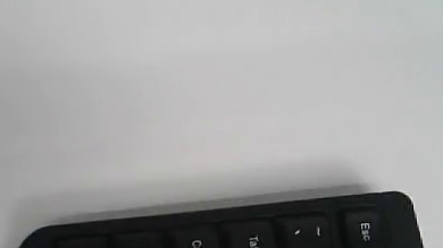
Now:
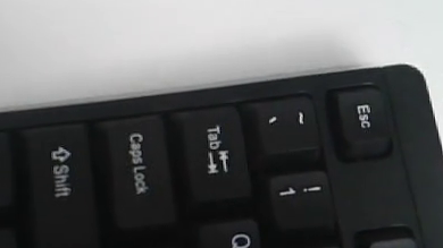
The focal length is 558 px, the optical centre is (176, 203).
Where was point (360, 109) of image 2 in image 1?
[363, 225]
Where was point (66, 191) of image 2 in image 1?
out of view
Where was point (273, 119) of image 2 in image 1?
[297, 231]
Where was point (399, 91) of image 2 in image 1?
[392, 212]
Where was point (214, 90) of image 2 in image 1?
[253, 207]
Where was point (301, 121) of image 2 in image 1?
[318, 234]
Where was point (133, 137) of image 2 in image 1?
[194, 242]
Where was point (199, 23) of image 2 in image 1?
[241, 151]
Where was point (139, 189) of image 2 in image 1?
out of view
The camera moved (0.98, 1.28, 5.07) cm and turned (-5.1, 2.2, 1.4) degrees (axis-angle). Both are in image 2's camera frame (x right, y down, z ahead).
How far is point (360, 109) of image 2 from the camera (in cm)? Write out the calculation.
Same point in image 1: (363, 225)
Lens distortion: small
Corrected for the turn = (363, 225) rotated by (5.1, -2.2, -1.4) degrees = (339, 171)
Parallax in y = 171 - 109 = 62 px
Pixels from centre = 171 - 203 = -32 px
Depth = (focal length * move down - pixels from centre * move ahead) / parallax = (558 * 1.28 - (-32) * 5.07) / 62 = (714.24 - (-162.24)) / 62 = 876.48 / 62 = 14.1 cm
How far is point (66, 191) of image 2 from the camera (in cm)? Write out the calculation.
Same point in image 1: out of view, so can't triangulate
Depth by eye: about 13.4 cm
